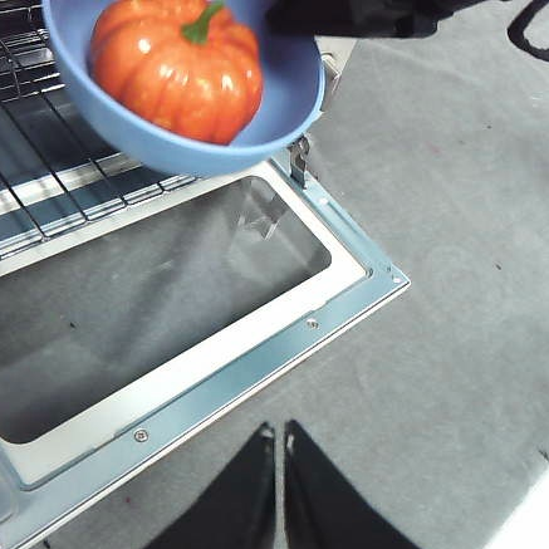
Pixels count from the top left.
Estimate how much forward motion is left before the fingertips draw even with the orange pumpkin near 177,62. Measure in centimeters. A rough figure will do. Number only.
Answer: 16
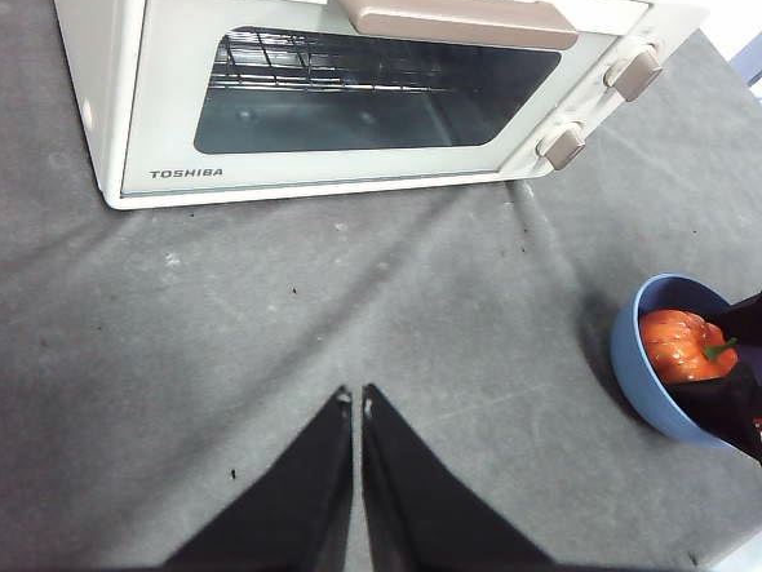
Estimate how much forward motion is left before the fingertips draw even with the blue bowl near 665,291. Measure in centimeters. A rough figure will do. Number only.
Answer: 32
